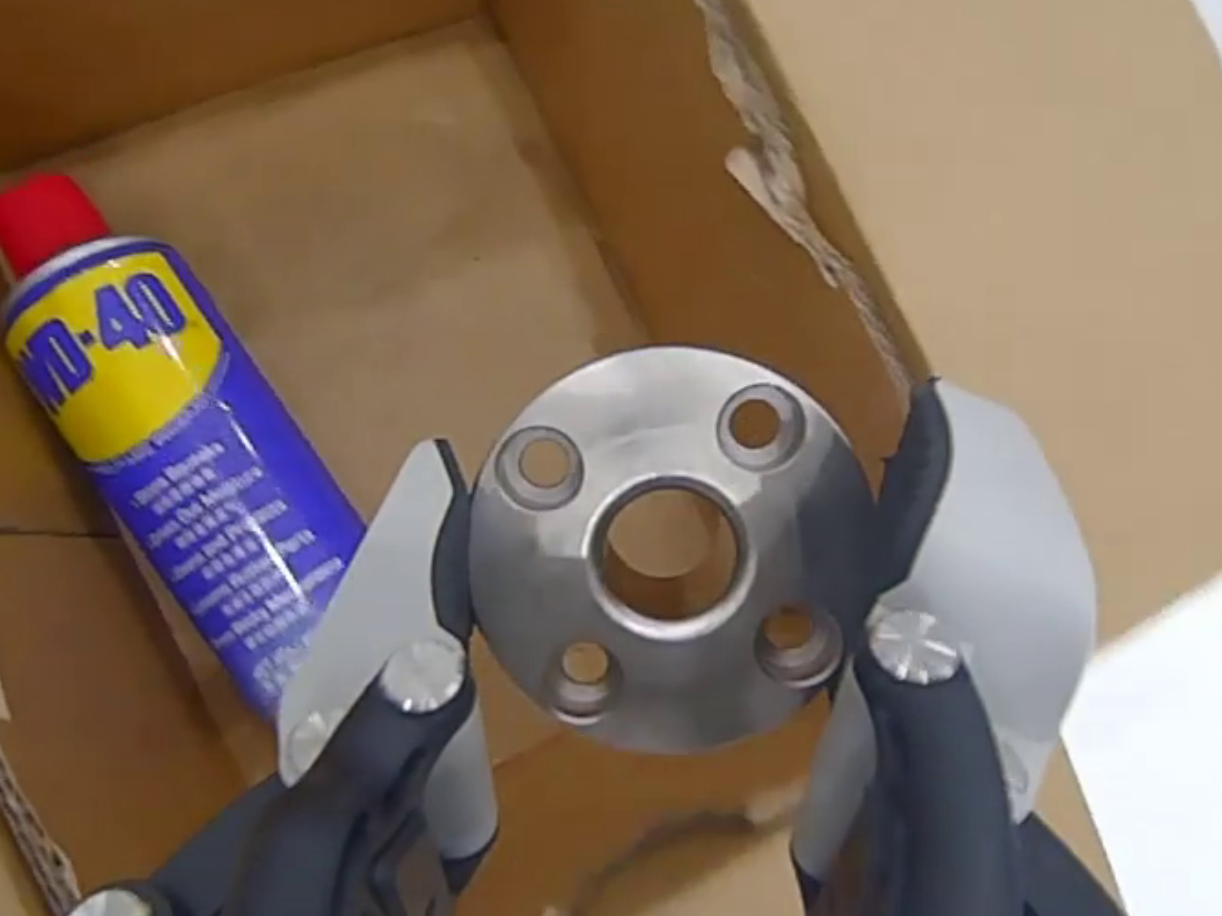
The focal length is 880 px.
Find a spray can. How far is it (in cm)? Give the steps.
Pixel: (114, 336)
Edges: (95, 483), (260, 370)
Size in the image = √((260 - 95)² + (483 - 370)²) = 200 px
True size ≈ 6.1 cm
Distance = focal length × true size / size in the image = 880 × 6.1 / 200 = 26.8 cm
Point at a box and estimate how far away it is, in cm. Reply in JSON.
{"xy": [512, 13], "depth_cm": 35.9}
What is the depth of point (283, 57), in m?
0.34
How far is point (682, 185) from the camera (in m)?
0.29
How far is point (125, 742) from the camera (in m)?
0.24
